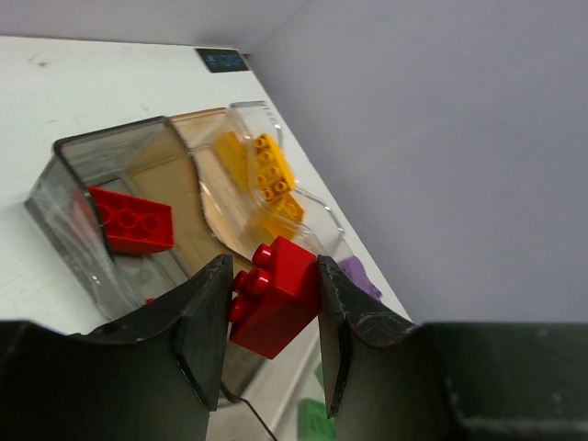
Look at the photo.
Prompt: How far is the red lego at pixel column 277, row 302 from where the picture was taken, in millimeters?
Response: 124 mm

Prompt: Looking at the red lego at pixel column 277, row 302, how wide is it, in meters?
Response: 0.032 m

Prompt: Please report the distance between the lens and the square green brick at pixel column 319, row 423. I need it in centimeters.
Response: 31.0 cm

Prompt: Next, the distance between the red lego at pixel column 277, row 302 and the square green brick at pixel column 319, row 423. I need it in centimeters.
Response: 23.9 cm

